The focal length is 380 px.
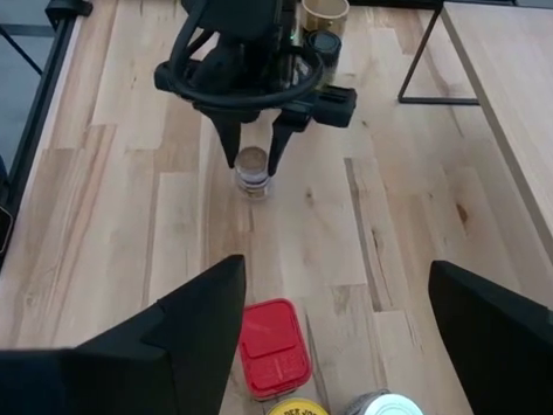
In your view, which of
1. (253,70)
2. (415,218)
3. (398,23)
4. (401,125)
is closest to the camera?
(253,70)

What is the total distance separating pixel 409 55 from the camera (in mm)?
589

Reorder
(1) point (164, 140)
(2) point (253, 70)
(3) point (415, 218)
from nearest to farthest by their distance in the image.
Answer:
1. (2) point (253, 70)
2. (3) point (415, 218)
3. (1) point (164, 140)

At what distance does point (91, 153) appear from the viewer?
0.459 m

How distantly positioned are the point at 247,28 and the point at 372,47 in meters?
0.422

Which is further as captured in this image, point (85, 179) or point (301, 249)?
point (85, 179)

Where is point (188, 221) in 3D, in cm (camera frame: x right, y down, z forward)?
(-9.5, 1.5, 42.1)

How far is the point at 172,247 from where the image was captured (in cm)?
40.5

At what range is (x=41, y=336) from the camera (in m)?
0.355

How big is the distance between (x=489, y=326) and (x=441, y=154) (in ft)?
1.515

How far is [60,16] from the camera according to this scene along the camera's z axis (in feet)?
1.909

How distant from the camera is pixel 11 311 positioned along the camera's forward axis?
36.5cm

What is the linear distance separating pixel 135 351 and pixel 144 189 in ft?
1.324

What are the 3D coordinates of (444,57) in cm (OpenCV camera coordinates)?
(27.4, -24.4, 59.5)

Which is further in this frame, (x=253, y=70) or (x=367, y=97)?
(x=367, y=97)

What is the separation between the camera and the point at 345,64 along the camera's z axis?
567 millimetres

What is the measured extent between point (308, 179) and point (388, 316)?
18.2cm

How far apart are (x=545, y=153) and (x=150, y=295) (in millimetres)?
386

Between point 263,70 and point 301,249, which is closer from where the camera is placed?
point 263,70

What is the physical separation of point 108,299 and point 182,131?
21.9 centimetres

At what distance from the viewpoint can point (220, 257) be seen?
40.2 cm

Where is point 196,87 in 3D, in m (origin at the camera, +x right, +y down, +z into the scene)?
(-0.057, -0.088, 0.280)

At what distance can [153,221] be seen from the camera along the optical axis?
41.9 cm
